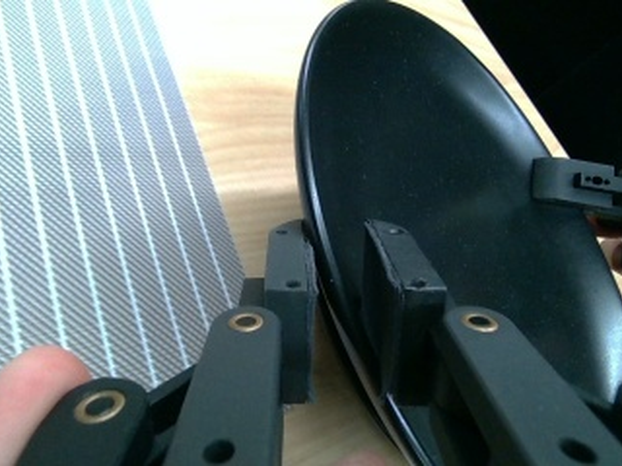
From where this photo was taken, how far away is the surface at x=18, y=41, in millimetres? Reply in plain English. The z-distance from the camera to the surface at x=18, y=41 is 181 millimetres.
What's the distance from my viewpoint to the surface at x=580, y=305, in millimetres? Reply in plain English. From where the picture was taken, the surface at x=580, y=305 is about 210 millimetres away.
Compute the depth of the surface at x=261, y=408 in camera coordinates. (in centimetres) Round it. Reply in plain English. The surface at x=261, y=408 appears at a camera distance of 5 centimetres.
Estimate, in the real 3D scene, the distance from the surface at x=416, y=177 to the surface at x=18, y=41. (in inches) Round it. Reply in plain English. The surface at x=416, y=177 and the surface at x=18, y=41 sit about 7 inches from each other.
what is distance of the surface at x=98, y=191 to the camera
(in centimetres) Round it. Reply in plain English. The distance between the lens and the surface at x=98, y=191 is 17 centimetres.
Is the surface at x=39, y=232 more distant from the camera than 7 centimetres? yep
